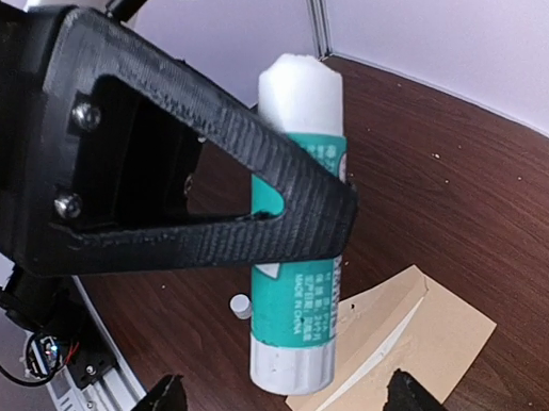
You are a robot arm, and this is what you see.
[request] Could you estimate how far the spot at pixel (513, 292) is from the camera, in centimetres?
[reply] 36.2 cm
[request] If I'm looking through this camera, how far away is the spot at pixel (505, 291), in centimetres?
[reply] 36.6 cm
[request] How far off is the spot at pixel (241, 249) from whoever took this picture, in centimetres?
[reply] 7.6 cm
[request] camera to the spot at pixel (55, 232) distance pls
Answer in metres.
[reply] 0.071 m
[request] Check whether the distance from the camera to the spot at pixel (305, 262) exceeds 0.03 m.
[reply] yes
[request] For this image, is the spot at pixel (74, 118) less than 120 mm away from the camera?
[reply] yes
